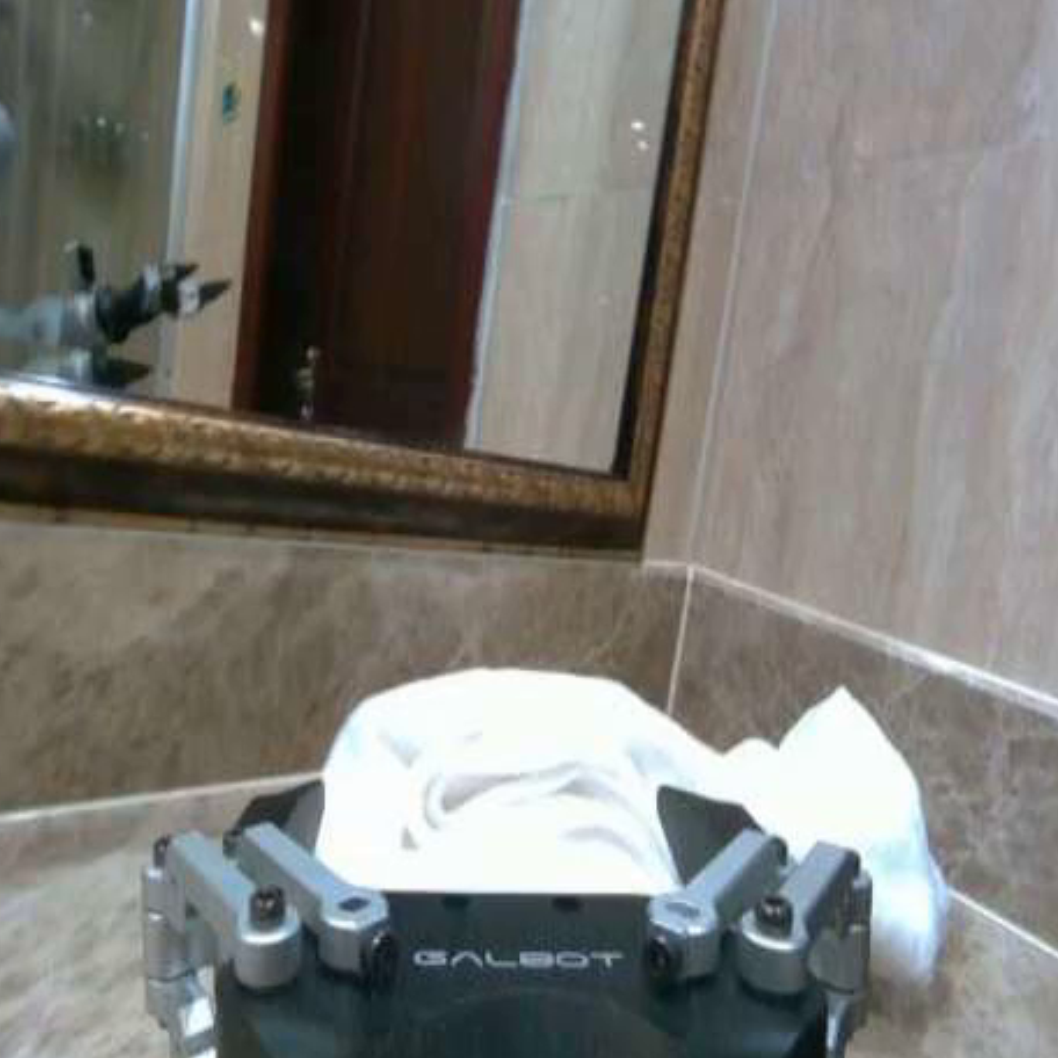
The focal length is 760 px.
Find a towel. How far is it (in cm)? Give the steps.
Location: (609, 783)
Edge pixels: (334, 738), (930, 845)
Apparent size = sqrt((930 - 334)^2 + (845 - 738)^2) = 606 px
Physical size: about 33.1 cm
Depth = focal length * physical size / apparent size = 760 * 33.1 / 606 = 41.5 cm
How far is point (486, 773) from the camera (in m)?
0.38
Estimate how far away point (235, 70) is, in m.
1.62
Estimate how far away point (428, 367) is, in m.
1.16
